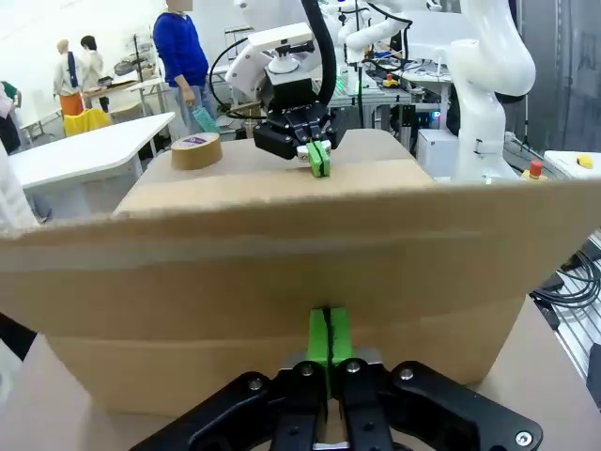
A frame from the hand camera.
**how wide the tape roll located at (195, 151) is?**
4.4 inches, roughly.

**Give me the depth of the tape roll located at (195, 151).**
Estimated at 27.3 inches.

